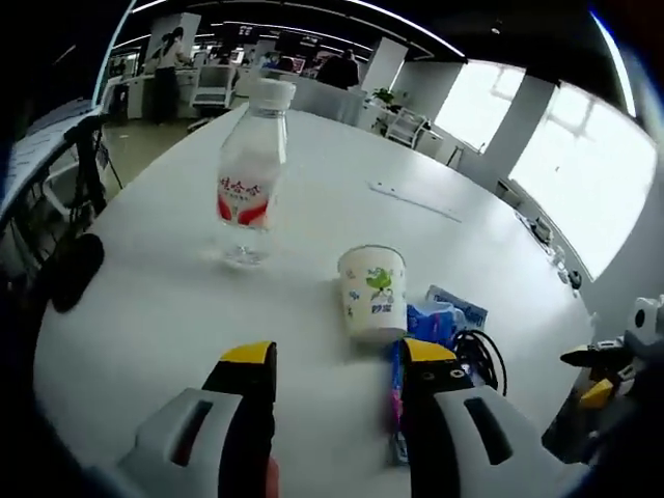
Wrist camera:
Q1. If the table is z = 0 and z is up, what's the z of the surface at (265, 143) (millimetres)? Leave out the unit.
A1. 130

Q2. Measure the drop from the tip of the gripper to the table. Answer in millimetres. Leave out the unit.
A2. 69

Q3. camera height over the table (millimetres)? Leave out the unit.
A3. 186

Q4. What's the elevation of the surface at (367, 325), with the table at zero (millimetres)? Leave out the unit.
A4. 41

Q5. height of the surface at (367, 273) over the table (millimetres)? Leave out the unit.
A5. 53

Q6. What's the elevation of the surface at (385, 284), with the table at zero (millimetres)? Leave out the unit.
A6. 56

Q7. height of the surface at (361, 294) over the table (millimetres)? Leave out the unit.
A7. 45

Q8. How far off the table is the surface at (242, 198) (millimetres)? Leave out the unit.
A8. 89

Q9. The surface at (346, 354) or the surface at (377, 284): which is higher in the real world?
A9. surface at (377, 284)

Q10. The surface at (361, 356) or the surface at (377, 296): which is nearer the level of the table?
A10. surface at (361, 356)

